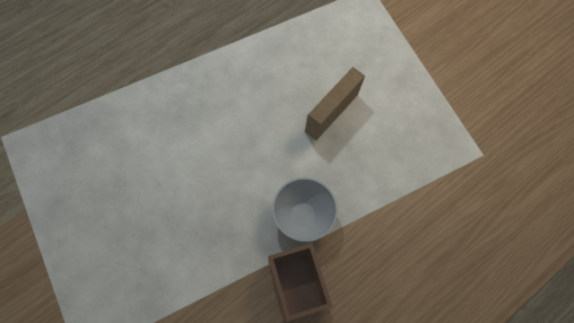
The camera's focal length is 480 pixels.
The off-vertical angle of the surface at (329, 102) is 90°.
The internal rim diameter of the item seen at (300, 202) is 3.4 in.
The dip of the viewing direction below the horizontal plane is 71°.
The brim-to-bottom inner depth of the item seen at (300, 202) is 1.5 in.
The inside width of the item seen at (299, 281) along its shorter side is 2.0 in.
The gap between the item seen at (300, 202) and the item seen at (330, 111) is 2.9 in.
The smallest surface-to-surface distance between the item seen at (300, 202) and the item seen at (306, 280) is 0.2 in.
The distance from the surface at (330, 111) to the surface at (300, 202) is 5.6 in.
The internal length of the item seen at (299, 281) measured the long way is 3.0 in.
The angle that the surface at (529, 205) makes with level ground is 0°.
